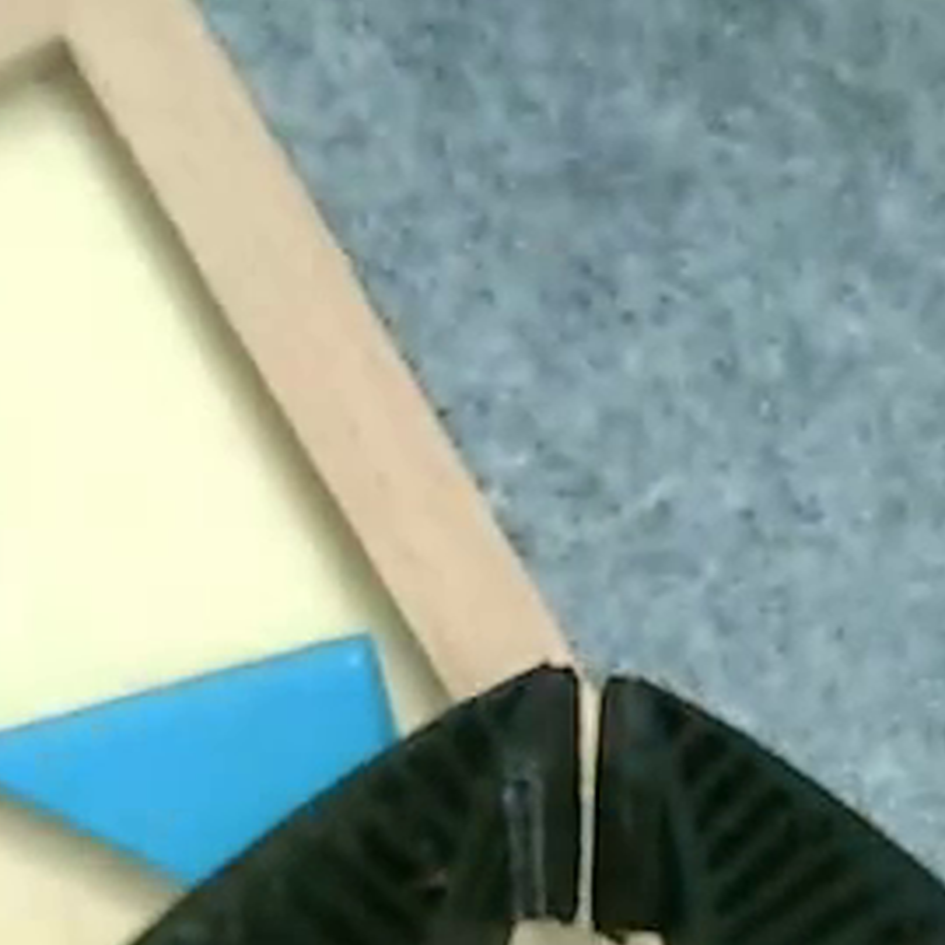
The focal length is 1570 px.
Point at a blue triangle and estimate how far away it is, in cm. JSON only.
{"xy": [180, 768], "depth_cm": 13.0}
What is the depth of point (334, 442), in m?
0.129
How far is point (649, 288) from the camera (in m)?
0.138
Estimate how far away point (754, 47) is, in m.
0.138
